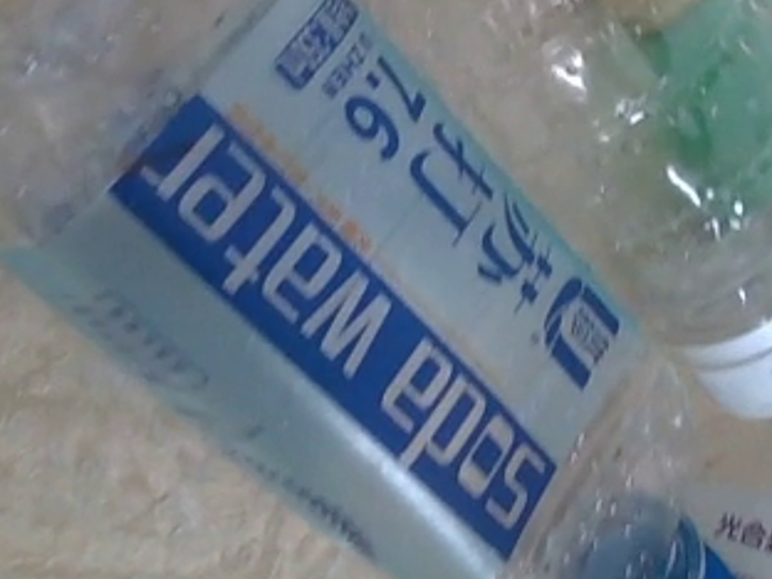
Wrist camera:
Prompt: Which is horizontally closer to the left edge of the image, the white cap at (765, 374) or the blue label at (204, 189)?
Response: The blue label.

Prompt: Which way should I slide the picture under the crop box to centre the white cap at (765, 374), right or left?
Response: Left.

Prompt: Sliding a ruler held flat across the picture from its top edge downward, which of the blue label at (204, 189) or the white cap at (765, 374) does the ruler reach first?
Response: The blue label.

